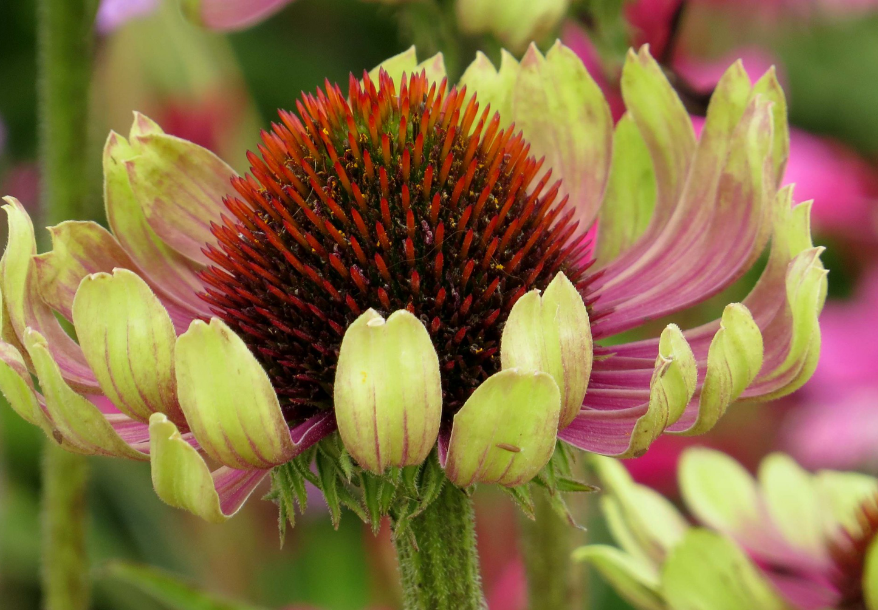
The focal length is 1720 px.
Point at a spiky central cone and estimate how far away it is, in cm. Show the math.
Location: (386, 233)
Opposite edges: (207, 285), (558, 183)
Span in the image = sqrt((558 - 207)^2 + (285 - 183)^2) = 366 px
True span: about 3.2 cm
Distance from the camera = focal length * true span / span in the image = 1720 * 3.2 / 366 = 15.0 cm
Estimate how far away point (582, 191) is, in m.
0.167
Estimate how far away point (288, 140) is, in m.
0.153
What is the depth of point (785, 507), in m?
0.189
